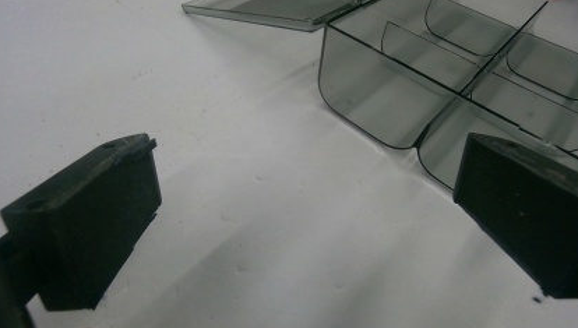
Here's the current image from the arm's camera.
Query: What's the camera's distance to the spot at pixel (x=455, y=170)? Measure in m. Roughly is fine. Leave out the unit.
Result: 0.13
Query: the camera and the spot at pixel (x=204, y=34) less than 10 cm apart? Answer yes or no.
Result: No.
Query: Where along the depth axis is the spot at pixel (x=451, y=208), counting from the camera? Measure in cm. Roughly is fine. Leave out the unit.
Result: 13
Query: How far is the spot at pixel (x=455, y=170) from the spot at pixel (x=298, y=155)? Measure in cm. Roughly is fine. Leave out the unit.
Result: 7
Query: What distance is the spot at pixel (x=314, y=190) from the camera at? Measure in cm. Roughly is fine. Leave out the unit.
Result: 13
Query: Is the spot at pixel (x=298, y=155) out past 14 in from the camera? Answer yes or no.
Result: No.
